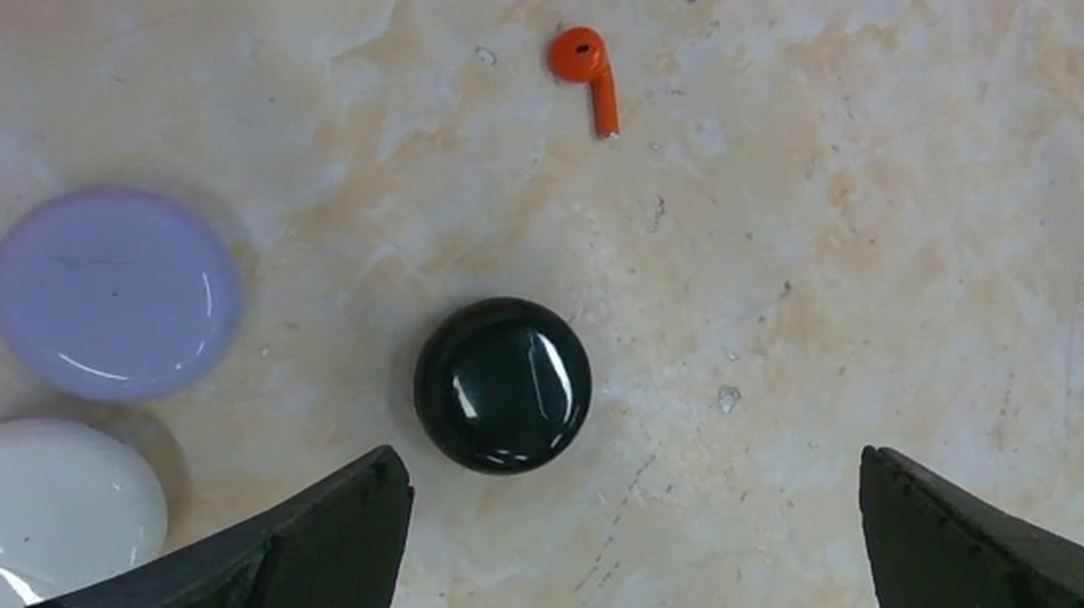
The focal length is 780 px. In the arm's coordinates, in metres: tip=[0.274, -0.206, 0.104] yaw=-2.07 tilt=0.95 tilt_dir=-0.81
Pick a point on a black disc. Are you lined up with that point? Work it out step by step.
Black disc: at (504, 386)
Spot straight below the gripper: (541, 443)
Offset right in the image ≈ -0.010 m
Offset up in the image ≈ 0.015 m
Image right, in the arm's axes = (cos(yaw), sin(yaw)) = (cos(-2.07), sin(-2.07)) = (-0.479, -0.878)
Image up, in the arm's axes = (-sin(yaw), cos(yaw)) = (0.878, -0.479)
Move = offset right * image right + offset up * image up = -0.010 * (-0.479, -0.878) + 0.015 * (0.878, -0.479) = (0.018, 0.002) m
Target = tip + move = (0.274, -0.206) + (0.018, 0.002) = (0.292, -0.204) m
Length of the move = sqrt(0.018^2 + 0.002^2) = 0.018 m
Lined up (within 0.02 m)? 0.018 < 0.02, so yes
